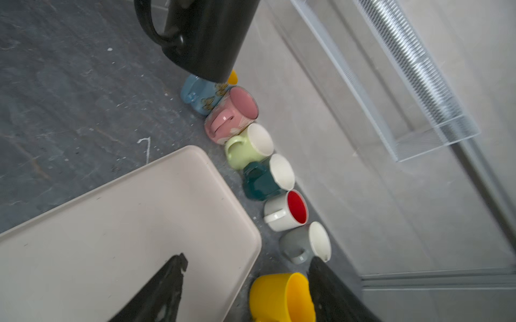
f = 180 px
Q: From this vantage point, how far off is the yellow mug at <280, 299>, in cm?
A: 29.1 centimeters
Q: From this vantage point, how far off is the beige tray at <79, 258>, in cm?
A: 22.4 centimeters
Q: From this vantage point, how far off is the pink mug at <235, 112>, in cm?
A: 38.3 centimeters
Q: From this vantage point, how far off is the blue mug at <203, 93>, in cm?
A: 42.1 centimeters
